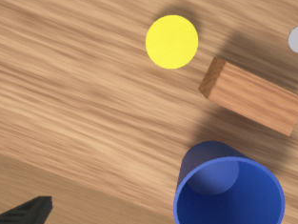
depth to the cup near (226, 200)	32.8 cm
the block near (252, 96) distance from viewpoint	26.4 cm
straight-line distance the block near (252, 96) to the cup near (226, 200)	12.3 cm
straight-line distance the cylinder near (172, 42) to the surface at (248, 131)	12.4 cm
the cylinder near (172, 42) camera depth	28.7 cm
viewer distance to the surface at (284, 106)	26.6 cm
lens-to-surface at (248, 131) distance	32.8 cm
